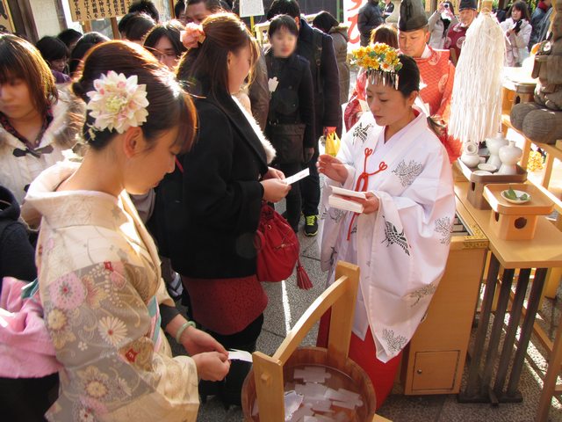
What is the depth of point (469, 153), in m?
2.541
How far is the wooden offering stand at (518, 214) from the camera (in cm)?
211.5
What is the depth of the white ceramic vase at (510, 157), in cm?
236.9
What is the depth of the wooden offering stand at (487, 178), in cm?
239.2
